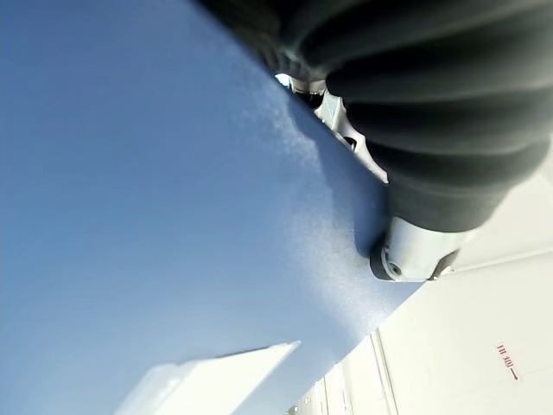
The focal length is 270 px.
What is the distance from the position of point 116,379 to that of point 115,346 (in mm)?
20

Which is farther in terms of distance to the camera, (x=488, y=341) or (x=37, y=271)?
(x=488, y=341)

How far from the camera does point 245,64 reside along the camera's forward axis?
0.062 metres

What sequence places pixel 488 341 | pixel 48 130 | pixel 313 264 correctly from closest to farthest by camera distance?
pixel 48 130 → pixel 313 264 → pixel 488 341

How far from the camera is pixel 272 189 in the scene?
0.081m

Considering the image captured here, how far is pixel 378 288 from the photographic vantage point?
132 millimetres

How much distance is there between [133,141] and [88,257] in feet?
0.101

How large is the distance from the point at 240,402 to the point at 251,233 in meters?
0.103

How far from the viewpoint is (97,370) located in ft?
0.292

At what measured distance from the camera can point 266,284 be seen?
0.325 feet

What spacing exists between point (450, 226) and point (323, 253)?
4.3 centimetres

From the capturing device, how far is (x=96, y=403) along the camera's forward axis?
97 millimetres

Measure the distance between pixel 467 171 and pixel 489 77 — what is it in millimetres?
21

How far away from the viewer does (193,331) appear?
3.75 inches

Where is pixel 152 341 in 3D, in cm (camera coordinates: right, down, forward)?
(-4.2, 3.9, 8.8)

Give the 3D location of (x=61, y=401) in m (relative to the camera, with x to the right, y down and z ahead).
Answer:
(-0.075, 0.061, 0.091)

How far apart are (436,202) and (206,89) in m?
0.064

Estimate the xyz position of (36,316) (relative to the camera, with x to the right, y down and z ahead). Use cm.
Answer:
(-6.3, 2.4, 7.0)

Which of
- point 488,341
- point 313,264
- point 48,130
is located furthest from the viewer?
point 488,341

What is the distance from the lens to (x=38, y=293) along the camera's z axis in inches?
2.62

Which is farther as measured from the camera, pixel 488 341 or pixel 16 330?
pixel 488 341

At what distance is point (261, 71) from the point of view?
2.51 inches
